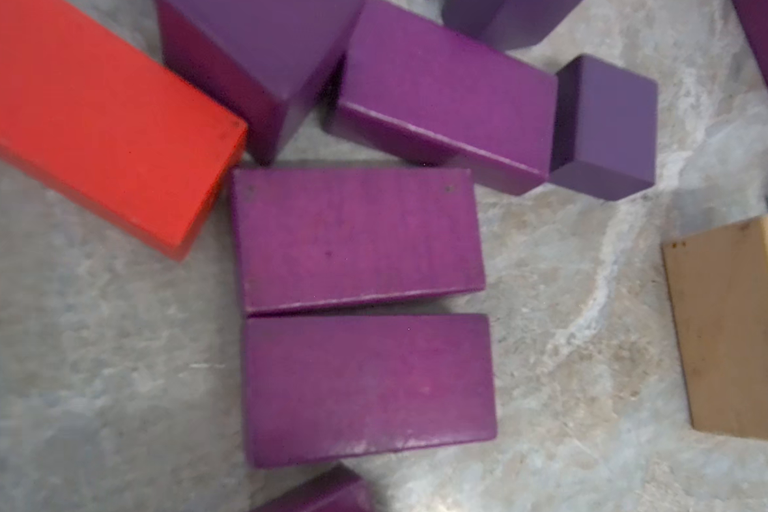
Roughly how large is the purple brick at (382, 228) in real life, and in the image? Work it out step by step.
Real span: about 5.8 cm
Opposite edges: (235, 243), (477, 219)
Span in pixels = sqrt((477 - 235)^2 + (243 - 219)^2) = 243 px
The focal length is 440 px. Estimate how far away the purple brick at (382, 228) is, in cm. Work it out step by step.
Depth = focal length * real span / span in pixels = 440 * 5.8 / 243 = 10.5 cm
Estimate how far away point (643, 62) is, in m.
0.15
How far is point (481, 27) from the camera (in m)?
0.12
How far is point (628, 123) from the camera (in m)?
0.12
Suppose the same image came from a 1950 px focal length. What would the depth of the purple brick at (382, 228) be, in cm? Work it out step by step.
Depth = focal length * real span / span in pixels = 1950 * 5.8 / 243 = 46.5 cm
